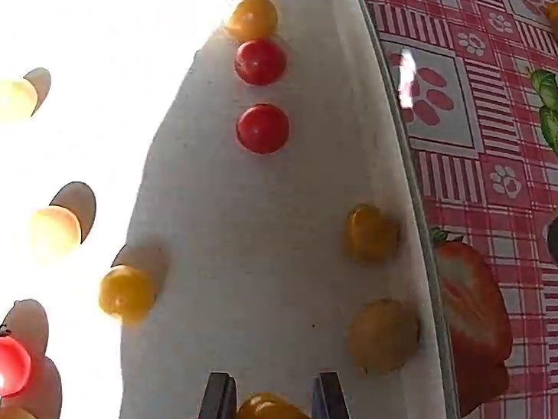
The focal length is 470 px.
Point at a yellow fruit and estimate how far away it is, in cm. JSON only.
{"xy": [373, 235], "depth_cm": 17.9}
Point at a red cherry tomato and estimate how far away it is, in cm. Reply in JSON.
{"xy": [262, 128], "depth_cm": 18.4}
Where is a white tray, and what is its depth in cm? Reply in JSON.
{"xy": [259, 297], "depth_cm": 18.1}
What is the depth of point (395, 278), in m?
0.185
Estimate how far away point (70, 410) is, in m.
0.158
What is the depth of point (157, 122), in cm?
19.4
